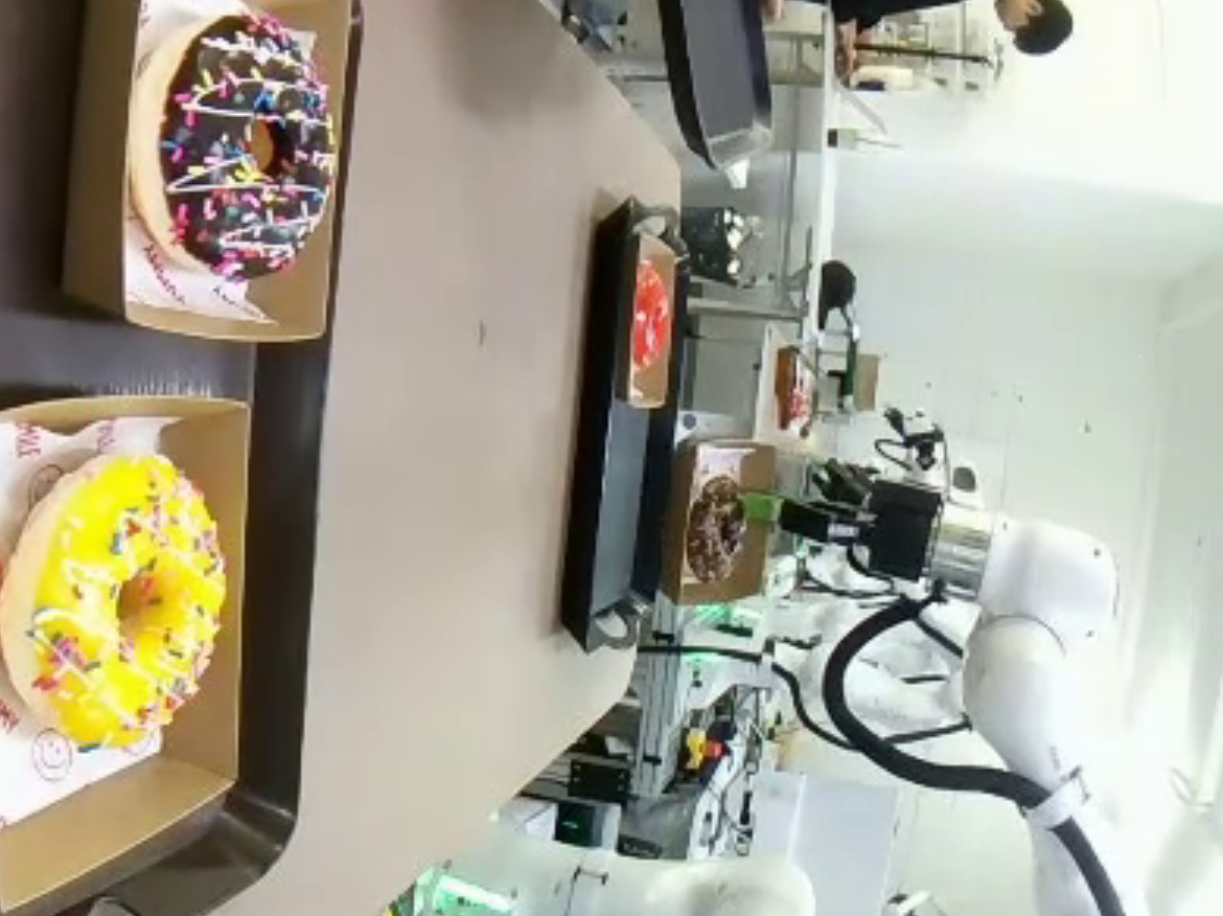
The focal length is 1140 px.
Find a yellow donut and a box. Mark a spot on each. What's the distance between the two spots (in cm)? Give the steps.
Yellow donut: at (114, 591), depth ≈ 33.3 cm
Box: at (29, 857), depth ≈ 33.4 cm
Offset across the image ≈ 8.9 cm
Depth offset = 33.4 - 33.3 = 0.1 cm
Total distance = √(offset across the image² + depth offset²) = √(8.9² + 0.1²) = 8.9 cm
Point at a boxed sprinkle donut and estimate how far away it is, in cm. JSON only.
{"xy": [205, 170], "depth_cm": 33.7}
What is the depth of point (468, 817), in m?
0.795
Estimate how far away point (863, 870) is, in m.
2.761
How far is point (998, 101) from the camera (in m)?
4.123
